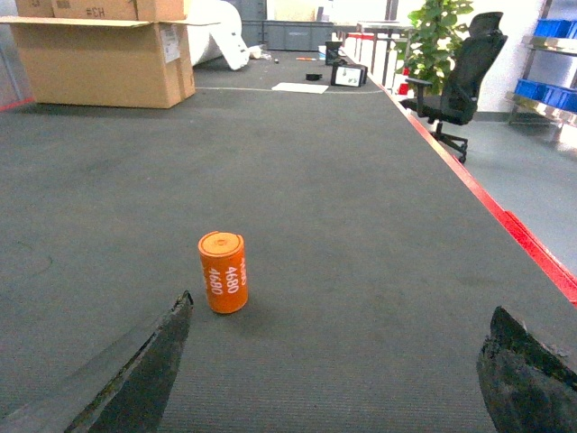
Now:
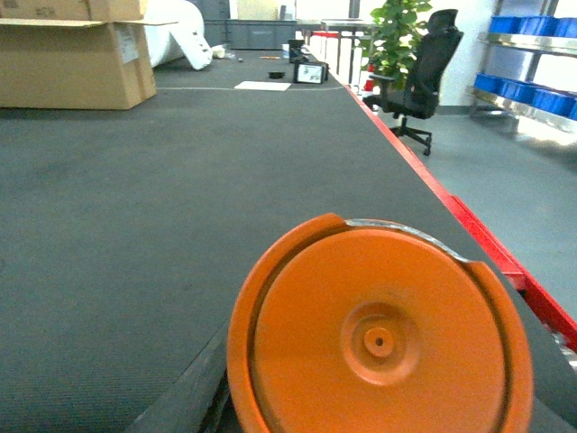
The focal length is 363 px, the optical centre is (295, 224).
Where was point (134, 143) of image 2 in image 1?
[175, 143]
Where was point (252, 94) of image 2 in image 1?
[290, 96]
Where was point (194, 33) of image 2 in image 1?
[232, 34]
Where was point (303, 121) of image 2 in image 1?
[343, 125]
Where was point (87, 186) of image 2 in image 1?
[130, 185]
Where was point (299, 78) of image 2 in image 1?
[337, 81]
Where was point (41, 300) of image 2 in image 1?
[86, 302]
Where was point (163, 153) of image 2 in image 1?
[203, 154]
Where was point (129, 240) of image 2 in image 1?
[171, 243]
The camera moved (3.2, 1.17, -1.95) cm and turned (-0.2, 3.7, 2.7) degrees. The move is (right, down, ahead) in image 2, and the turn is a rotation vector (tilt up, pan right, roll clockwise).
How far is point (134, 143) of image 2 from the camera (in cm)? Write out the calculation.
Same point in image 1: (175, 143)
Lens distortion: small
Corrected for the turn = (175, 143) rotated by (0.2, -3.7, -2.7) degrees = (144, 146)
Parallax in x = 144 - 134 = 10 px
Pixels from centre = 144 - 295 = -151 px
Depth = (focal length × move right - pixels from centre × move ahead) / parallax = (363 × 3.2 - (-151) × (-1.95)) / 10 = (1161.6 - 294.45) / 10 = 867.15 / 10 = 86.7 cm
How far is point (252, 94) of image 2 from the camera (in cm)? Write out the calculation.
Same point in image 1: (290, 96)
Lens distortion: small
Corrected for the turn = (290, 96) rotated by (0.2, -3.7, -2.7) degrees = (260, 95)
Parallax in x = 260 - 252 = 8 px, too small to triangulate
Depth ≈ 137.7 cm
